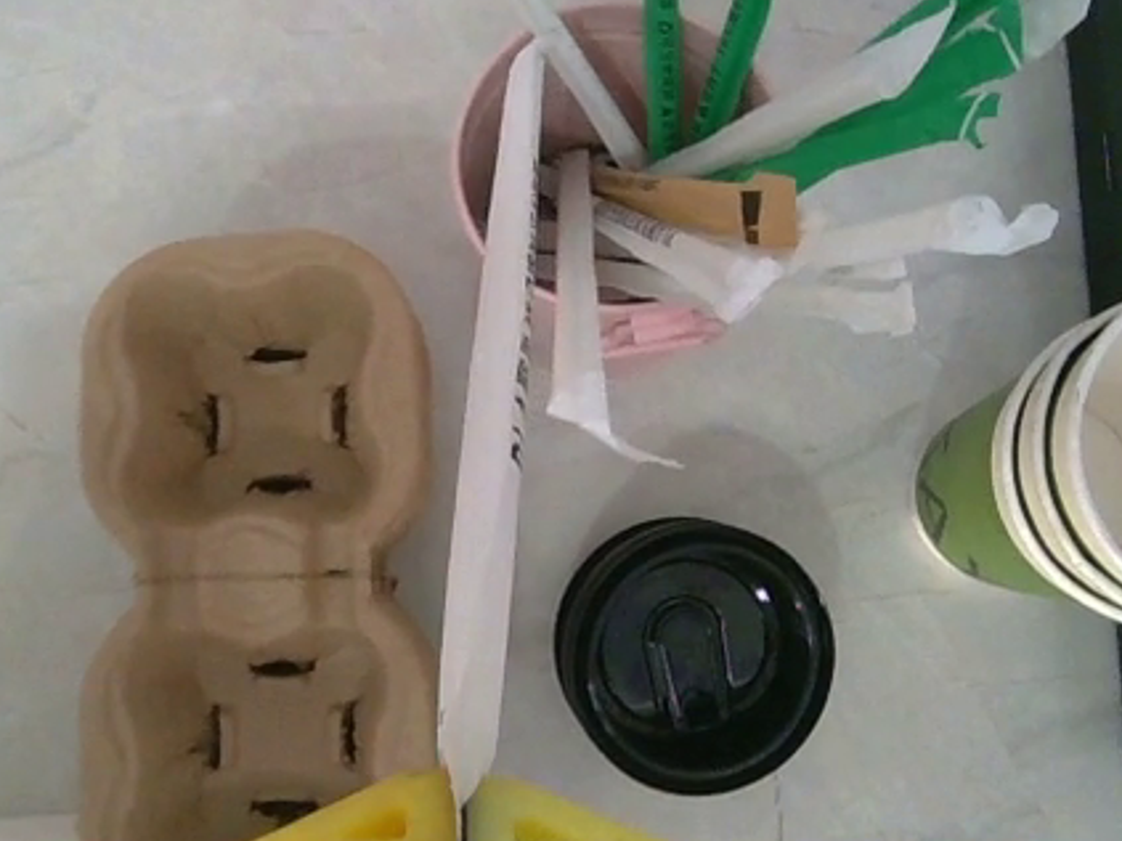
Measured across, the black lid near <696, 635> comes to 9.1 cm.
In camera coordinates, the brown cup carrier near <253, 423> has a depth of 36.1 cm.
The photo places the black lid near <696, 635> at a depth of 36.1 cm.
